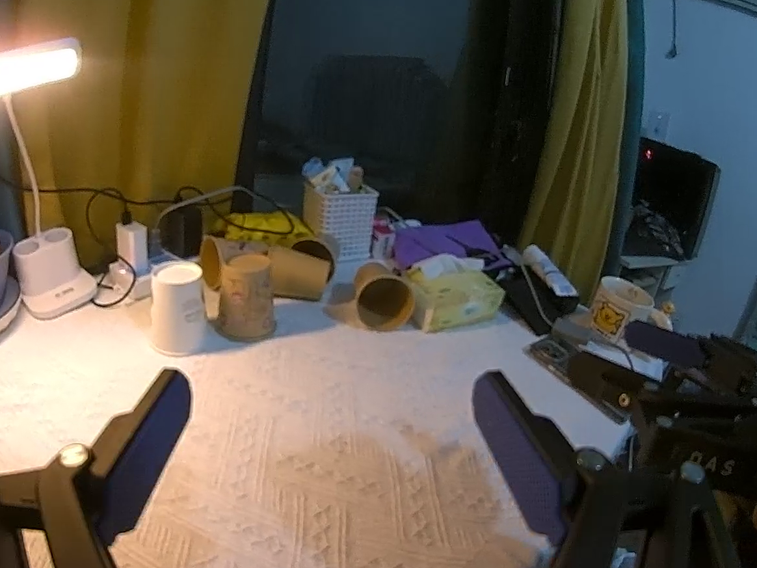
The tissue box seen at column 452, row 300: how wide? In centimeters, please. No need to be exact. Answer in JSON.
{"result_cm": 7}
At what distance from the camera does the desk lamp appear? In centimeters, please. No need to be exact. Answer in JSON.
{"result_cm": 43}
Which is the more faraway one, the tissue box seen at column 452, row 300 or the white embossed cloth? Answer in JSON.
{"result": "tissue box"}
